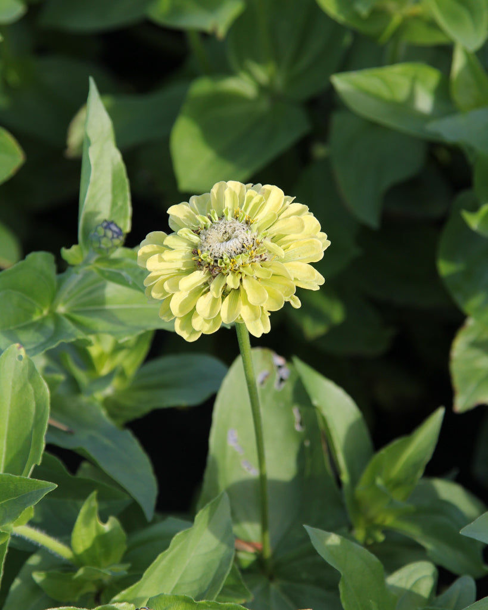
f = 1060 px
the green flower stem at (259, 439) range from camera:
0.35 meters
